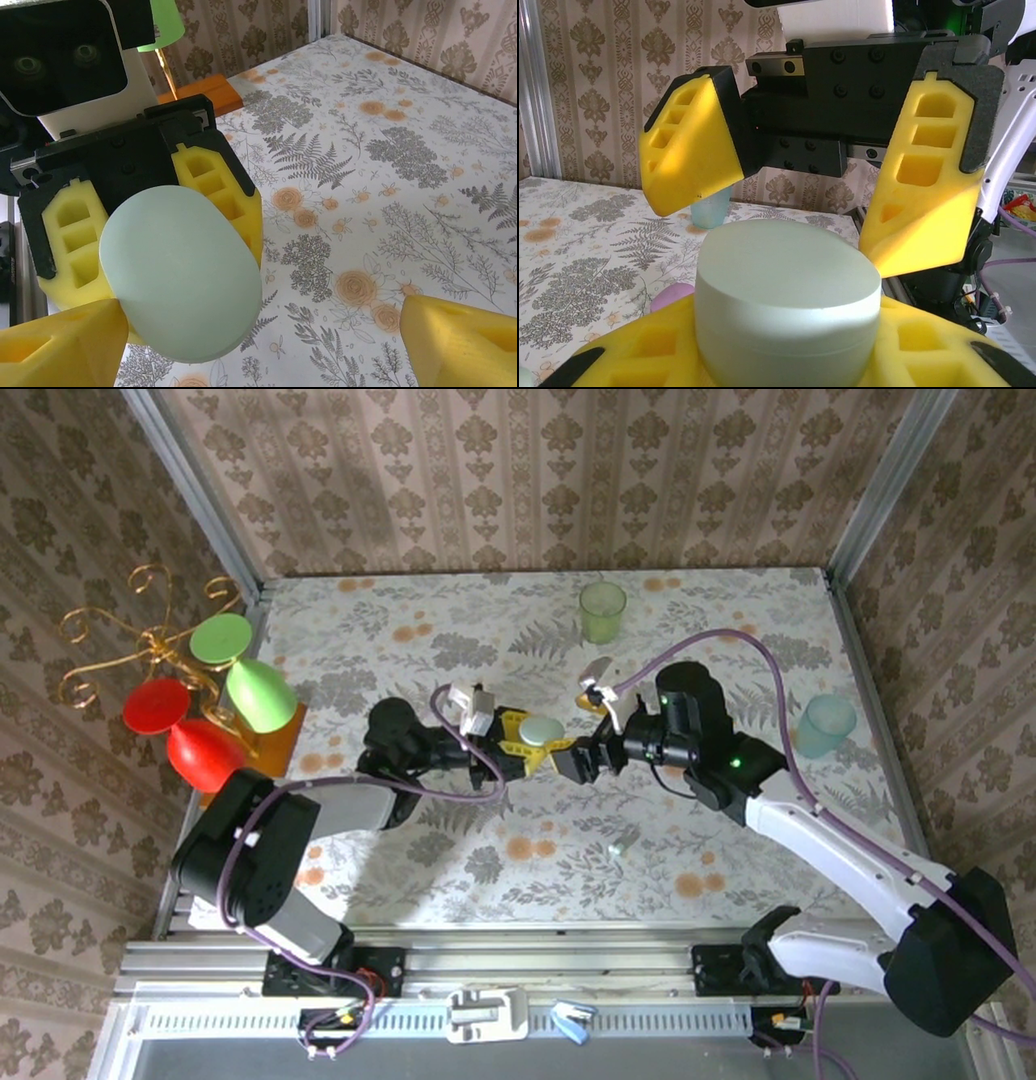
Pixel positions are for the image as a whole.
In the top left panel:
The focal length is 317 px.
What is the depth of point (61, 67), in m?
0.103
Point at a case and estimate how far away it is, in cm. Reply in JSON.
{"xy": [182, 282], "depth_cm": 9.0}
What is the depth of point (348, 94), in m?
0.569
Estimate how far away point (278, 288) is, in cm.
34.7
